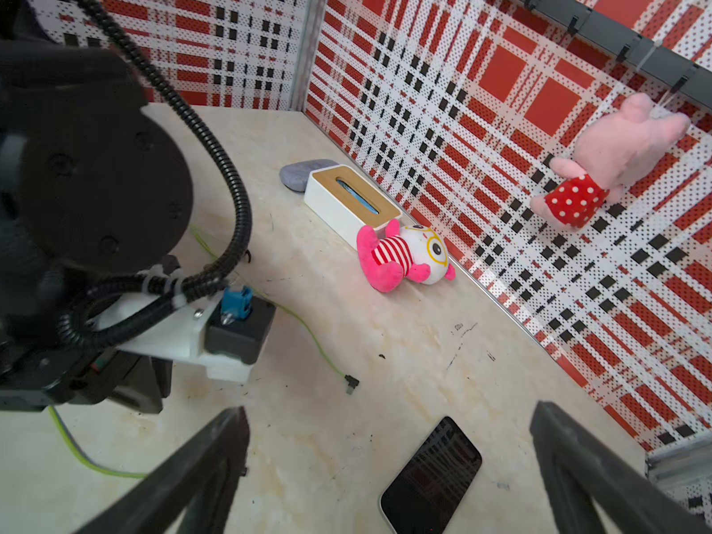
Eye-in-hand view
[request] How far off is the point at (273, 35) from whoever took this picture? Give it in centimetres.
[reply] 80.0
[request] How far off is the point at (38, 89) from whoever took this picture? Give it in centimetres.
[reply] 10.3
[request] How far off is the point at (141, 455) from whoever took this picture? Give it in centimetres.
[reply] 30.0
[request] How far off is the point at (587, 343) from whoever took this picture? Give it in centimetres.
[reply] 57.0
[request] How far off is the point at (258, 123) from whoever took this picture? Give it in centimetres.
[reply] 78.5
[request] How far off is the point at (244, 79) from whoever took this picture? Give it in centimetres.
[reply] 83.1
